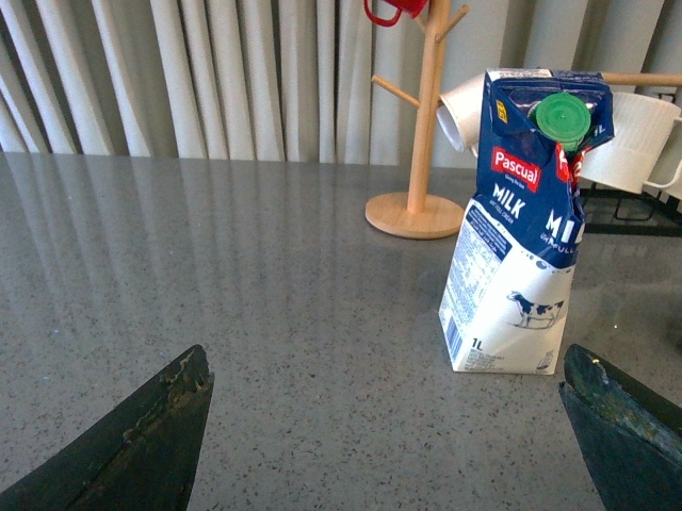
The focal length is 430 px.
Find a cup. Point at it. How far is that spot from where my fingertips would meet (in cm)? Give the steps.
Where the fingertips would meet: at (378, 351), depth: about 10.2 cm
Cup: at (621, 164), depth: about 46.3 cm
Ahead = object depth - fingertip depth = 46.3 - 10.2 = 36.1 cm
Right of the fingertips: about 30.0 cm
Down from the fingertips: about -12.9 cm
Distance = sqrt(ahead^2 + right^2 + down^2) = sqrt(36.1^2 + 30.0^2 + (-12.9)^2) = 48.7 cm
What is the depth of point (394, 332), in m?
0.345
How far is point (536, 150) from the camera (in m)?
0.231
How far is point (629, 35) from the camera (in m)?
0.623
